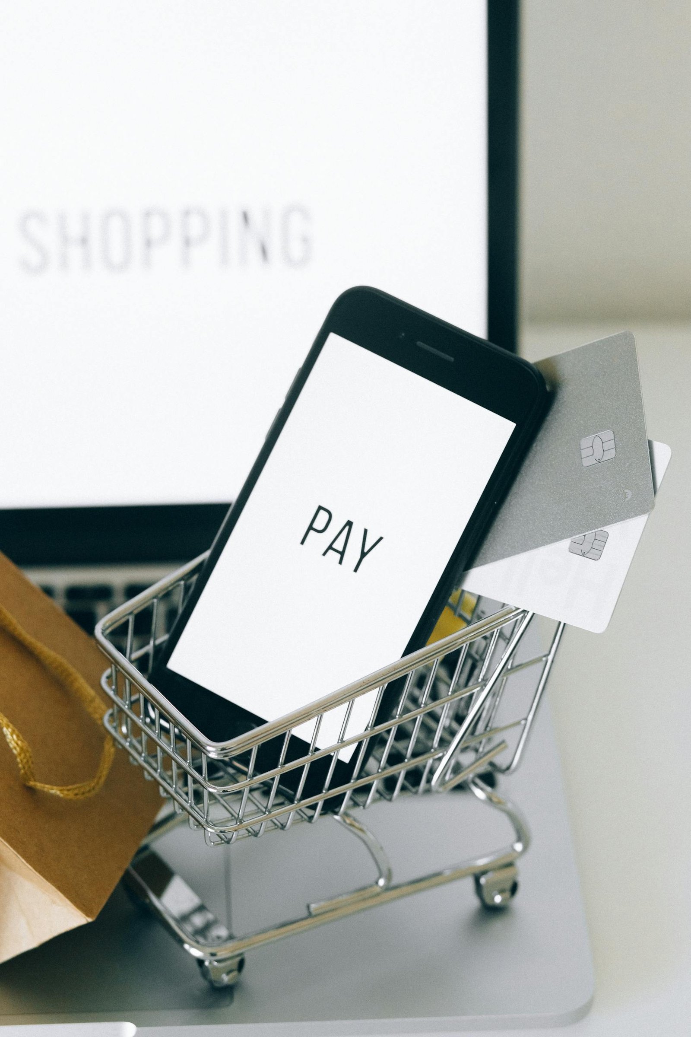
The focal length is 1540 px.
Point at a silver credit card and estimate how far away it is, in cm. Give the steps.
Pixel: (579, 453)
Edge pixels: (531, 548), (633, 337)
Size in pixels = sqrt((633 - 531)^2 + (548 - 337)^2) = 234 px
True size ≈ 6.9 cm
Depth = focal length * true size / size in pixels = 1540 * 6.9 / 234 = 45.4 cm
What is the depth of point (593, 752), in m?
0.554
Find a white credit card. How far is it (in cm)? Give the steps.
Pixel: (570, 568)
Edge pixels: (510, 604), (669, 456)
Size in pixels = sqrt((669 - 510)^2 + (604 - 456)^2) = 217 px
True size ≈ 6.3 cm
Depth = focal length * true size / size in pixels = 1540 * 6.3 / 217 = 44.7 cm
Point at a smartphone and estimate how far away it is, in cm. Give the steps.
Pixel: (350, 524)
Edge pixels: (222, 739), (462, 333)
Size in pixels = sqrt((462 - 222)^2 + (739 - 333)^2) = 472 px
True size ≈ 14.7 cm
Depth = focal length * true size / size in pixels = 1540 * 14.7 / 472 = 48.0 cm
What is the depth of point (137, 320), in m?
0.613
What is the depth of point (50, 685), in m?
0.486
